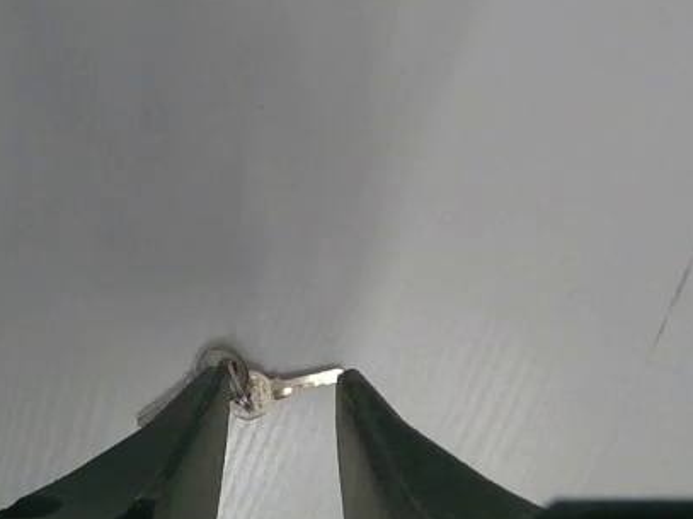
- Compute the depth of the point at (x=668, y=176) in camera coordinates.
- The depth is 19.6 cm.
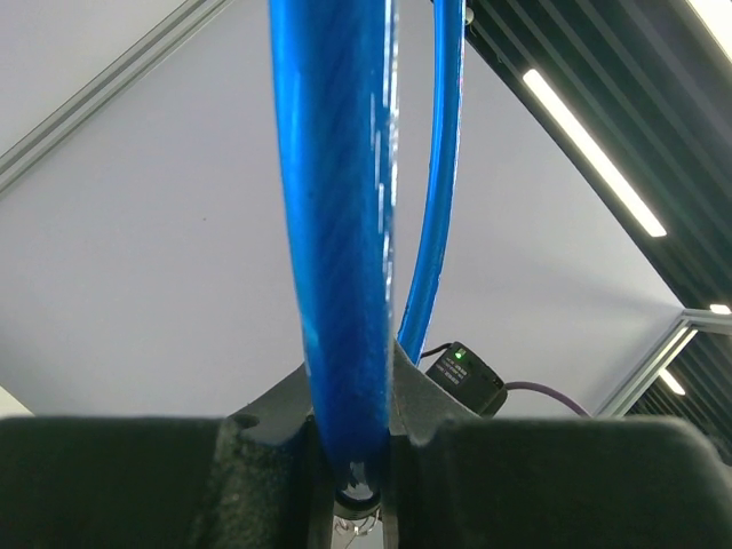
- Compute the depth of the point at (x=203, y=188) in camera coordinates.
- The depth is 74.6 cm.
